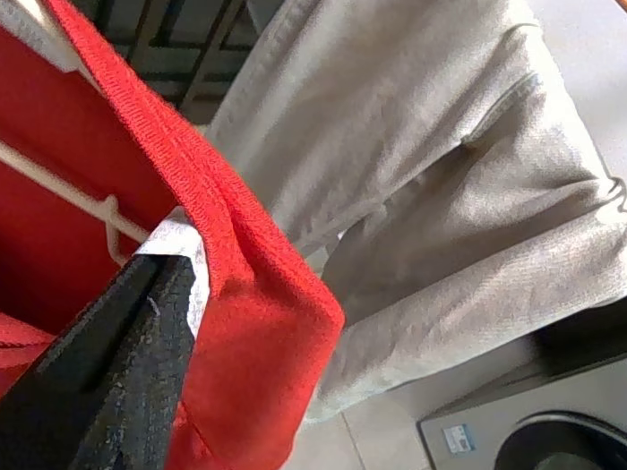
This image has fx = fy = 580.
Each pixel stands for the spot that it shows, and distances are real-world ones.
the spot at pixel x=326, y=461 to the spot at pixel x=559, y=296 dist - 922 millimetres
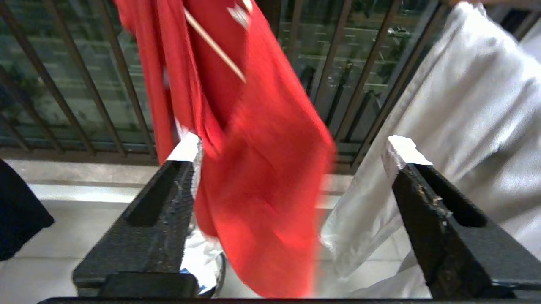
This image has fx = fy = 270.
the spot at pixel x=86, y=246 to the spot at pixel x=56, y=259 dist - 128 millimetres
